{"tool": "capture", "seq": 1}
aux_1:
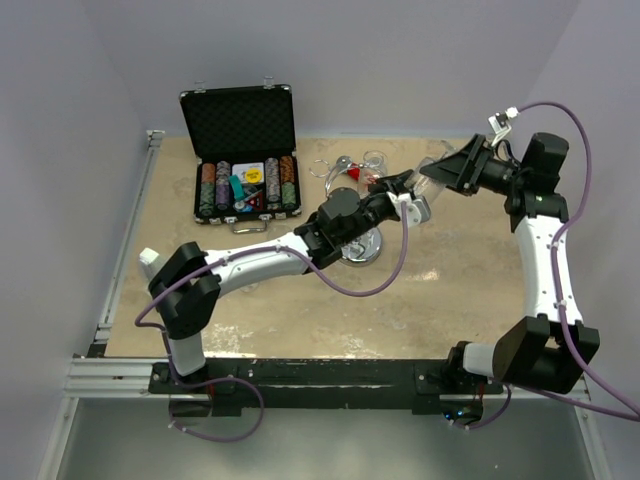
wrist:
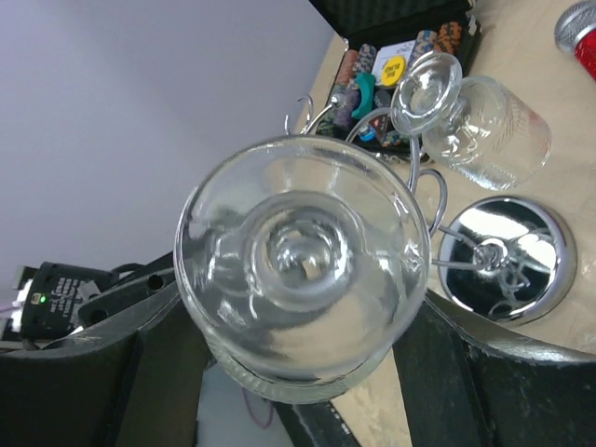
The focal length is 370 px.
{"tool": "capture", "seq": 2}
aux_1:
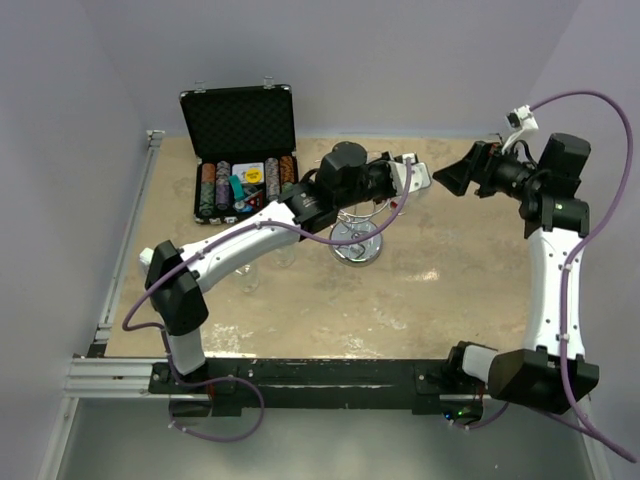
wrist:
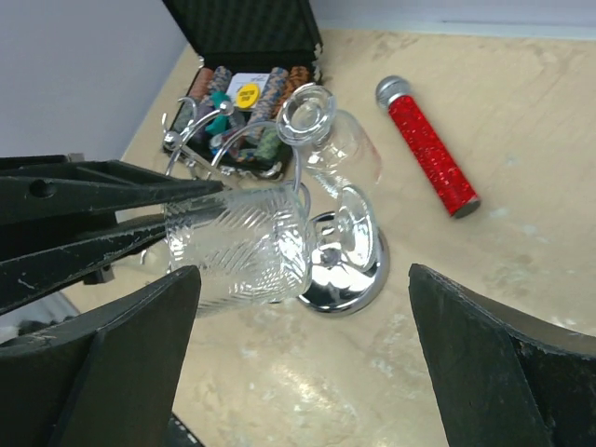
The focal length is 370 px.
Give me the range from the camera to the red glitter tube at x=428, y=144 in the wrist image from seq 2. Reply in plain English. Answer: The camera is 46.7 centimeters from the red glitter tube at x=428, y=144 in the wrist image from seq 2.
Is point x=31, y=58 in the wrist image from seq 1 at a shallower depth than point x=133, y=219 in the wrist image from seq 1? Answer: yep
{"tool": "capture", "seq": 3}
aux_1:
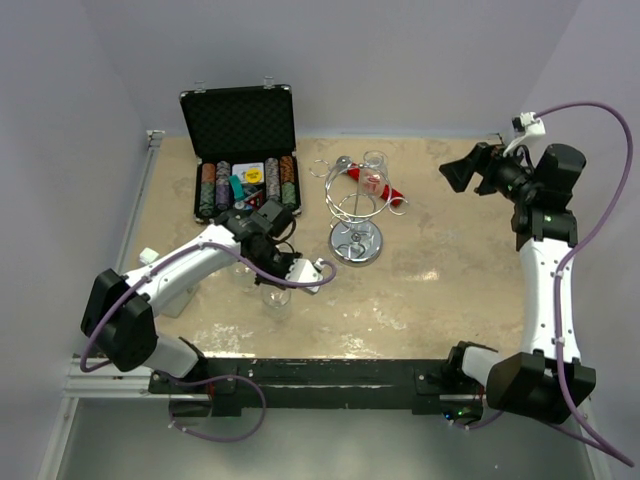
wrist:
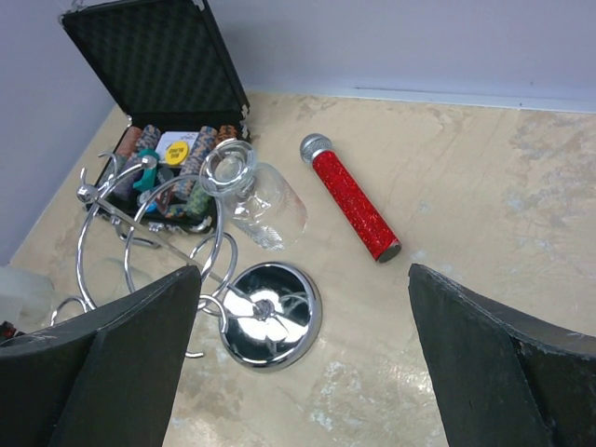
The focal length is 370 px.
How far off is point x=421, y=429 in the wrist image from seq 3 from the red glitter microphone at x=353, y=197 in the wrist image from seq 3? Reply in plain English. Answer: roughly 28.6 centimeters
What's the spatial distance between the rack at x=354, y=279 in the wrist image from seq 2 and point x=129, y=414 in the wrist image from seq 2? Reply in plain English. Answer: They're about 39.7 centimeters apart.
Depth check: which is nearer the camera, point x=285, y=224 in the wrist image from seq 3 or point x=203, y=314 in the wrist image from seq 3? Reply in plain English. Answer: I'd say point x=285, y=224 in the wrist image from seq 3.
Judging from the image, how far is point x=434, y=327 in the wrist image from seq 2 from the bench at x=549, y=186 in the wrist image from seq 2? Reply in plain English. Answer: Looks like 39.1 centimeters.
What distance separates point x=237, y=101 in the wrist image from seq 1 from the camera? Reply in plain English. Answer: I'd say 86.8 centimeters.
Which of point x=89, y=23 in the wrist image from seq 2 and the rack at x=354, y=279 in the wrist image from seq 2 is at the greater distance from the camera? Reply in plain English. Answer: Point x=89, y=23 in the wrist image from seq 2, I'd say.
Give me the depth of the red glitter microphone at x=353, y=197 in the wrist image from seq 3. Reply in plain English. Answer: The camera is 49.9 centimeters from the red glitter microphone at x=353, y=197 in the wrist image from seq 3.
